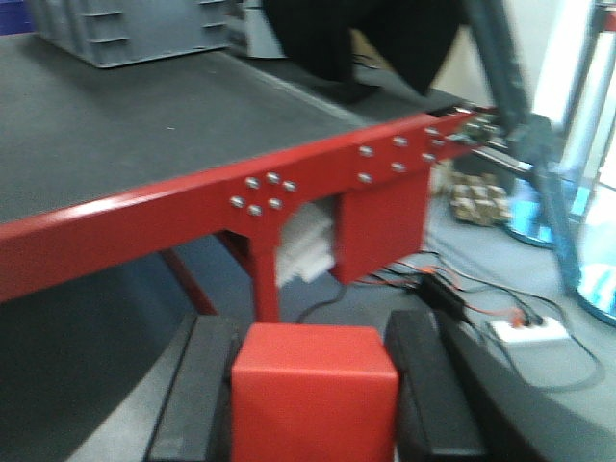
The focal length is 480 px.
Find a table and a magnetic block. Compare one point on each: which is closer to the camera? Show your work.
Table: at (126, 226), depth ≈ 66.6 cm
Magnetic block: at (313, 390), depth ≈ 9.4 cm
Depths: 9.4 < 66.6
Closer: magnetic block
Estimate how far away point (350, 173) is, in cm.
84.3
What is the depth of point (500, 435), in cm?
7.2
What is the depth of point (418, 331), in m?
0.103
